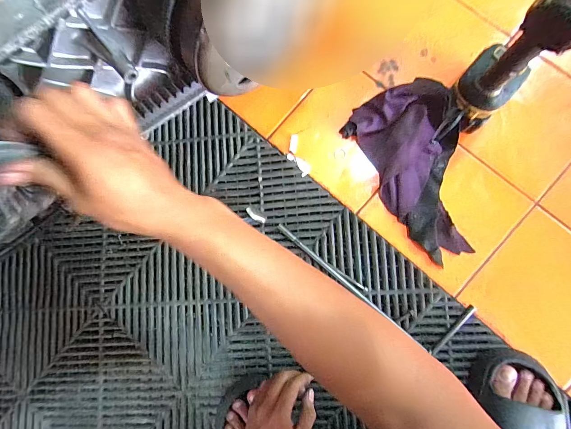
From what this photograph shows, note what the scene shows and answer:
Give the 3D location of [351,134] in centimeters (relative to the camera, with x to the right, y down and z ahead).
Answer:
(11.1, -13.4, 52.3)

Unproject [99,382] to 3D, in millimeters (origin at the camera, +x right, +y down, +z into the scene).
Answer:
(-314, 283, 524)

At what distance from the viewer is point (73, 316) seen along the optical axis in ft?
1.763

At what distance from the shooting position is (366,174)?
516 mm

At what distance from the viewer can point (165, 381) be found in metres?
0.515

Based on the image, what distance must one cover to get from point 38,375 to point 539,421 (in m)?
0.762

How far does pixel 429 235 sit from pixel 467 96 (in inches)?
8.32

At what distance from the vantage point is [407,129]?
49.2 centimetres

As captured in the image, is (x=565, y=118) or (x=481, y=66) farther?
(x=565, y=118)

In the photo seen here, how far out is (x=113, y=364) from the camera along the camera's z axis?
52.7cm

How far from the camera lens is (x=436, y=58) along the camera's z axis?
1.743 ft

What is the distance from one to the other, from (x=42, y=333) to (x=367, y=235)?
585mm

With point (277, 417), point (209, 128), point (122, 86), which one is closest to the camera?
point (122, 86)

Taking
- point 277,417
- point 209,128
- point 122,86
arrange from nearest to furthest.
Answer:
point 122,86, point 277,417, point 209,128

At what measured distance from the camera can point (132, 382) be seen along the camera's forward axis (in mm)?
524

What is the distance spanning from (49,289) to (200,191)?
32.1 cm

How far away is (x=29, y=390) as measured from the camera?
1.735 ft

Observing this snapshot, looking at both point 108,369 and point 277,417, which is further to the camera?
point 108,369

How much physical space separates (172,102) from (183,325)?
1.182 ft

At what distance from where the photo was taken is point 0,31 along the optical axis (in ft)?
0.619

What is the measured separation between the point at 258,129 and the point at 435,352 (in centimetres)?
46.0

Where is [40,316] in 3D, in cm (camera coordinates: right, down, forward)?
(-43.1, 17.9, 54.7)

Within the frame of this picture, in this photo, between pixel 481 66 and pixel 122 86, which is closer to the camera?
pixel 122 86
